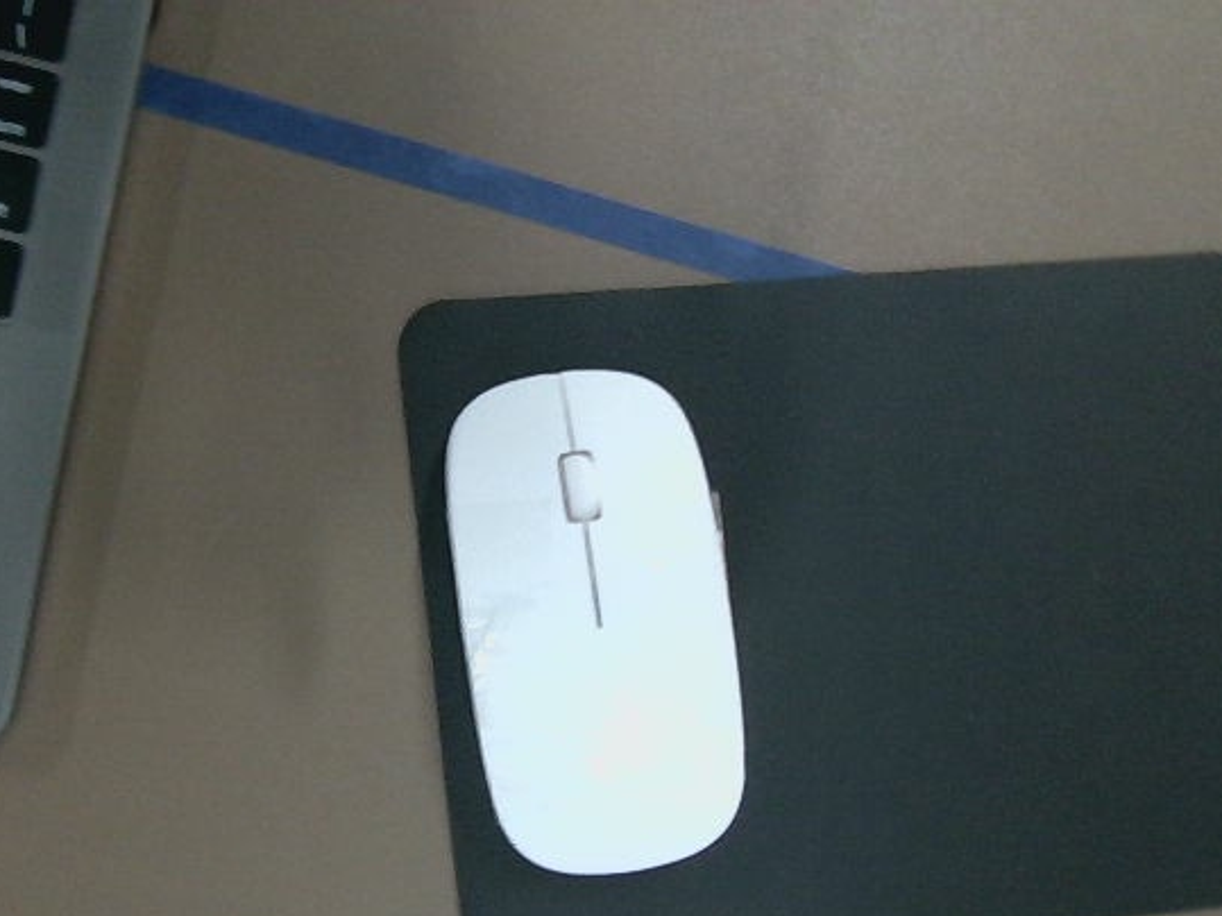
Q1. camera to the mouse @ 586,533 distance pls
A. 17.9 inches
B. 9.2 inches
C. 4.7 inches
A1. B

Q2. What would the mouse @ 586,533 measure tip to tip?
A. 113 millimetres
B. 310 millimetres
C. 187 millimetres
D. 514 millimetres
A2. A

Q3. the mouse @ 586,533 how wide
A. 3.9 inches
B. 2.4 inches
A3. B

